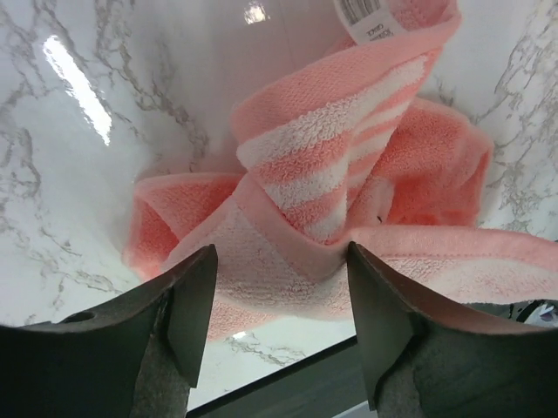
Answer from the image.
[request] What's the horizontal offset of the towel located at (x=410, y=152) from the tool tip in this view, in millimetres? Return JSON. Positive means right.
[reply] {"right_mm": 70}
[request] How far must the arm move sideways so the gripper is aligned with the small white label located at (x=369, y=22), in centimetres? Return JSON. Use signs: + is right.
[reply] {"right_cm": 4.3}
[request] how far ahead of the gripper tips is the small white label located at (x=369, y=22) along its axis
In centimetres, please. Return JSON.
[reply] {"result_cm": 9.3}
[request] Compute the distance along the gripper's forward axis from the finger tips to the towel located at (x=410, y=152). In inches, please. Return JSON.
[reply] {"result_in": 2.4}
